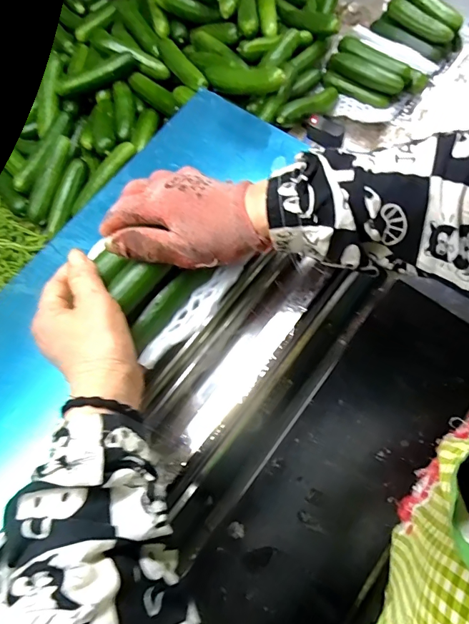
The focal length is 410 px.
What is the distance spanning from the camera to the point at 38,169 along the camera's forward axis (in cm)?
59.8

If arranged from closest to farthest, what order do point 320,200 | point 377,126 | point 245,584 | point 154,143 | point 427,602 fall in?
point 427,602 → point 320,200 → point 245,584 → point 154,143 → point 377,126

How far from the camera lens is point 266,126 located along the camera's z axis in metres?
0.444

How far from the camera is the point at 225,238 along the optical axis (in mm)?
313

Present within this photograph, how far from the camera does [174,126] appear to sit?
0.457m

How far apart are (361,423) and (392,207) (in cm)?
20.3

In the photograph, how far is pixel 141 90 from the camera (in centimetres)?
62.8

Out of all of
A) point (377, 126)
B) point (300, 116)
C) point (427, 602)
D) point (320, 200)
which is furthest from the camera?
point (377, 126)

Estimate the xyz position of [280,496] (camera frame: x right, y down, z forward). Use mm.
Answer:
(41, 165, 363)

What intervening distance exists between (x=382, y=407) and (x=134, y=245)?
0.887 ft

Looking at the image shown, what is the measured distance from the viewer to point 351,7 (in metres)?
0.727

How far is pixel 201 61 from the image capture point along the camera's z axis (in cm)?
63.0

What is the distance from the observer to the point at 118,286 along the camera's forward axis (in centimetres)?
31.9

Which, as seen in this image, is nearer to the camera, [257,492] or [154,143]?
[257,492]

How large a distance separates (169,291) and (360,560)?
0.283m

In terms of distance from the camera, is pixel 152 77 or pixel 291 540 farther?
pixel 152 77

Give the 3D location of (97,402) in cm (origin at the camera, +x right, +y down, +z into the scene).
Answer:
(-8.9, 5.9, 26.6)

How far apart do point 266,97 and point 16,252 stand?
42.6 centimetres

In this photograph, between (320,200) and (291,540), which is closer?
(320,200)

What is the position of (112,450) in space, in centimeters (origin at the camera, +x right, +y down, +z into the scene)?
(-7.5, 8.5, 25.1)

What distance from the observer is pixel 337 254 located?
0.305 metres

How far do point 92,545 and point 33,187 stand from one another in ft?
1.761

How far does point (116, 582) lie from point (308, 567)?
0.651 feet
